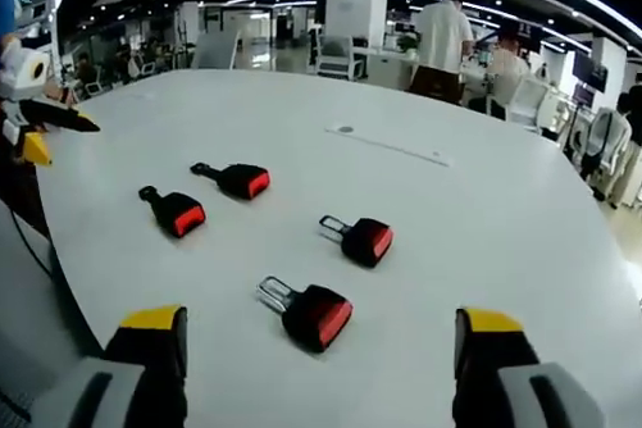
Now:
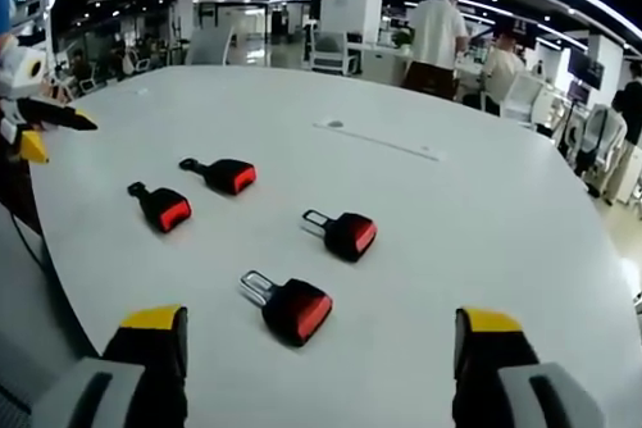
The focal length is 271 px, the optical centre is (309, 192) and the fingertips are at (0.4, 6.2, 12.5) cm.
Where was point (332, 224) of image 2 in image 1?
[348, 230]
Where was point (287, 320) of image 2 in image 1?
[308, 327]
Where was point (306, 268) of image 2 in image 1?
[324, 274]
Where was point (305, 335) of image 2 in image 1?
[326, 341]
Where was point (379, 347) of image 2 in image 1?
[399, 353]
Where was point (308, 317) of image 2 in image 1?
[329, 323]
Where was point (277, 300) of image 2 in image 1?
[297, 306]
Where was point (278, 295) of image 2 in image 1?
[298, 301]
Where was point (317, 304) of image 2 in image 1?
[337, 310]
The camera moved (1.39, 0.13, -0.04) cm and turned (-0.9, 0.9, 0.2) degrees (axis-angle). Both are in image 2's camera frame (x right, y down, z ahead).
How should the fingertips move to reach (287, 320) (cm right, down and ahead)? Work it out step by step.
Match in image 1: (308, 327)
Lens distortion: too large to triangulate
Depth by eye ≈ 20.1 cm
Right of the camera ≈ -1.7 cm
Down from the camera ≈ 10.4 cm
From the fingertips = (right, down, depth) - fingertips = (-1.7, 10.4, 20.1) - (0.4, 6.2, 12.5) = (-2.1, 4.2, 7.6) cm
Would the fingertips close on that exact spot? no
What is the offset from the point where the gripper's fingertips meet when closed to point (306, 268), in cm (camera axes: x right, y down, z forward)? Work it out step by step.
Match in image 1: (324, 274)
Lens distortion: small
Without the rotation = (324, 274) rotated by (0.9, -0.9, -0.2) degrees = (320, 269)
Shift in x = 320 - 306 = 14 px
Pixels from centre = 320 - 309 = 11 px
Depth = (focal length × move right - pixels from centre × move ahead) / shift = (271 × 1.39 - 11 × (-0.04)) / 14 = (376.69 - (-0.44)) / 14 = 377.13 / 14 = 26.9 cm
Right of the camera ≈ -0.2 cm
Down from the camera ≈ 7.8 cm
From the fingertips = (right, down, depth) - fingertips = (-0.2, 7.8, 26.9) - (0.4, 6.2, 12.5) = (-0.6, 1.6, 14.4) cm
Would the fingertips close on that exact spot? no
